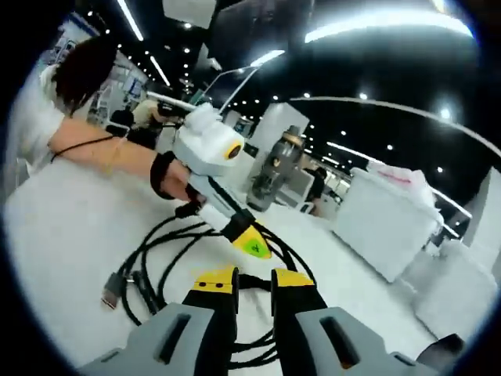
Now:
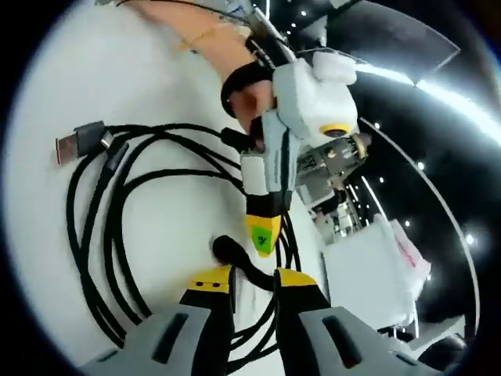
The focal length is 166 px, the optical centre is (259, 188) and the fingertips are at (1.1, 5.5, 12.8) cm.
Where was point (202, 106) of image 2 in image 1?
[155, 204]
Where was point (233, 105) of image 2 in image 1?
[167, 191]
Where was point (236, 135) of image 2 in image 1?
[184, 207]
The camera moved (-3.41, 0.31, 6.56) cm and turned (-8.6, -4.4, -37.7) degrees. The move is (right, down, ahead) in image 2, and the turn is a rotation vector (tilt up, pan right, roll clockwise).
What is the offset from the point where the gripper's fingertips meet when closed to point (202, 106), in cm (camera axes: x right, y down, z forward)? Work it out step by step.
Match in image 1: (155, 204)
Lens distortion: too large to triangulate
Estimated depth ~ 18.8 cm
Right of the camera ~ -7.4 cm
Down from the camera ~ -10.7 cm
From the fingertips = (right, down, depth) - fingertips = (-7.4, -10.7, 18.8) - (1.1, 5.5, 12.8) = (-8.5, -16.2, 6.0) cm
Between the fingers? no
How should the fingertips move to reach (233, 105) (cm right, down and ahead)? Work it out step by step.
Match in image 1: (167, 191)
Lens distortion: too large to triangulate
Estimated depth ~ 14.5 cm
Right of the camera ~ -2.5 cm
Down from the camera ~ -8.1 cm
From the fingertips = (right, down, depth) - fingertips = (-2.5, -8.1, 14.5) - (1.1, 5.5, 12.8) = (-3.6, -13.6, 1.7) cm
Between the fingers? no
